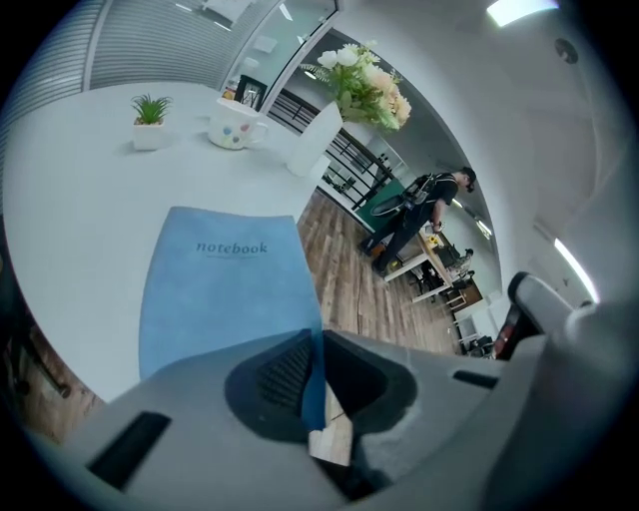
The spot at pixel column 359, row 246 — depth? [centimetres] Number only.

208.8

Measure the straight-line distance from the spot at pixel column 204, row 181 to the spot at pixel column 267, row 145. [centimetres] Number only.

29.2

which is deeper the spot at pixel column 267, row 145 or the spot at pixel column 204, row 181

spot at pixel column 267, row 145

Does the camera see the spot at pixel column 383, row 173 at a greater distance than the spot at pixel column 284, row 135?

yes

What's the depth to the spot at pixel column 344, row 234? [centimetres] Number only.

201.0

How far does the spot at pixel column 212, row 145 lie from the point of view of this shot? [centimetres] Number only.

22.9

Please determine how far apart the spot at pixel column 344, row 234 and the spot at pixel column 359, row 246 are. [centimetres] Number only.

28.9

